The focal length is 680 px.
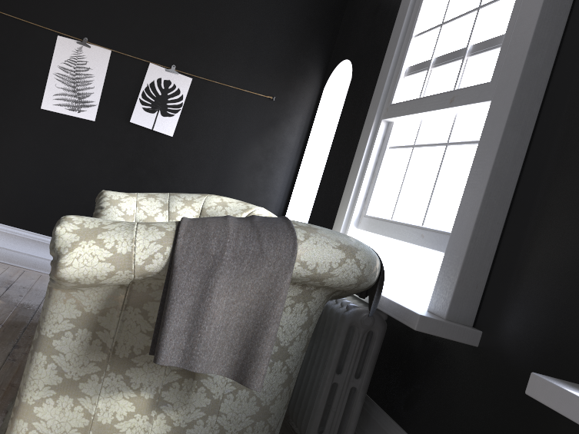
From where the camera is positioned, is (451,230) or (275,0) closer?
(451,230)

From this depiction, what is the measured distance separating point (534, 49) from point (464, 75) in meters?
0.65

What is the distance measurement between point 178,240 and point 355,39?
4.28m

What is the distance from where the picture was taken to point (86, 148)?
6180 mm

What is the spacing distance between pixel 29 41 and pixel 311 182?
2.80 m

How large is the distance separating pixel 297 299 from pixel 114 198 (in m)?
2.41

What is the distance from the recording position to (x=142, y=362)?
2341 millimetres

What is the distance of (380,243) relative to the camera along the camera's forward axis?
459 centimetres

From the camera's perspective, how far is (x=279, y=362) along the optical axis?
2.55 metres

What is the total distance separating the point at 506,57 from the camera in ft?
9.81

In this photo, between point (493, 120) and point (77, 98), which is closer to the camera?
point (493, 120)

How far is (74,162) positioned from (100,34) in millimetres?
1166

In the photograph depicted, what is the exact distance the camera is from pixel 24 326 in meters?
4.24

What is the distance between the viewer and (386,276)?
4624 millimetres

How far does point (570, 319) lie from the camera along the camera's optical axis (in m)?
2.31

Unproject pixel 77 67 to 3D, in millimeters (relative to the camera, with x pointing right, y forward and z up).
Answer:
(-1883, 6112, 1323)

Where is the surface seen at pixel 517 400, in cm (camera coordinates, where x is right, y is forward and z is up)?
(83, 246, -67)

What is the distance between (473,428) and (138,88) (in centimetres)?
461

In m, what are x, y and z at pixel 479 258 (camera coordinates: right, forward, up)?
(0.80, 2.85, -0.17)

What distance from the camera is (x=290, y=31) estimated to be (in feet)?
21.4

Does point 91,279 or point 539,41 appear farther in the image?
point 539,41

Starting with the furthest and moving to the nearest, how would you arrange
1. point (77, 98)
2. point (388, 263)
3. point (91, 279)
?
point (77, 98) > point (388, 263) > point (91, 279)

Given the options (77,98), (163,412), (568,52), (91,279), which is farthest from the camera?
(77,98)
